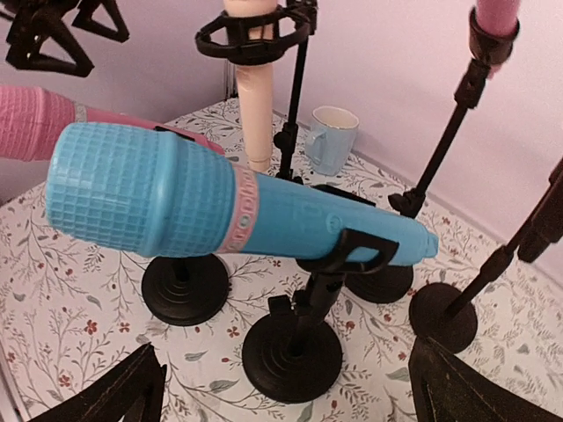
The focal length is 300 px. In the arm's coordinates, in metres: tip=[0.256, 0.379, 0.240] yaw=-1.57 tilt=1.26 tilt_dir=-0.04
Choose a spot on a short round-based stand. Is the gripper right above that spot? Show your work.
Short round-based stand: at (185, 290)
Going straight down, the gripper lands: below the picture
Gap right in the picture: about -0.095 m
Gap up in the picture: about 0.150 m
Picture right, in the arm's axes = (cos(yaw), sin(yaw)) = (cos(-1.57), sin(-1.57)) = (0.001, -1.000)
Picture up, in the arm's axes = (-sin(yaw), cos(yaw)) = (1.000, 0.001)
Move = gap right * picture right + gap up * picture up = -0.095 * (0.001, -1.000) + 0.150 * (1.000, 0.001) = (0.150, 0.095) m
New position = tip + move = (0.256, 0.379) + (0.150, 0.095) = (0.406, 0.474) m
Distance to move = sqrt(0.150^2 + 0.095^2) = 0.178 m
Lined up (within 0.02 m)? 0.178 >= 0.02, so no
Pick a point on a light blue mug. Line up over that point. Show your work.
Light blue mug: at (329, 144)
Going straight down, the gripper lands: below the picture
Gap right in the picture: about 0.098 m
Gap up in the picture: about 0.402 m
Picture right, in the arm's axes = (cos(yaw), sin(yaw)) = (cos(-1.57), sin(-1.57)) = (0.001, -1.000)
Picture up, in the arm's axes = (-sin(yaw), cos(yaw)) = (1.000, 0.001)
Move = gap right * picture right + gap up * picture up = 0.098 * (0.001, -1.000) + 0.402 * (1.000, 0.001) = (0.402, -0.098) m
New position = tip + move = (0.256, 0.379) + (0.402, -0.098) = (0.658, 0.281) m
Distance to move = sqrt(0.402^2 + (-0.098)^2) = 0.414 m
Lined up already (within 0.02 m)? 0.414 >= 0.02, so no
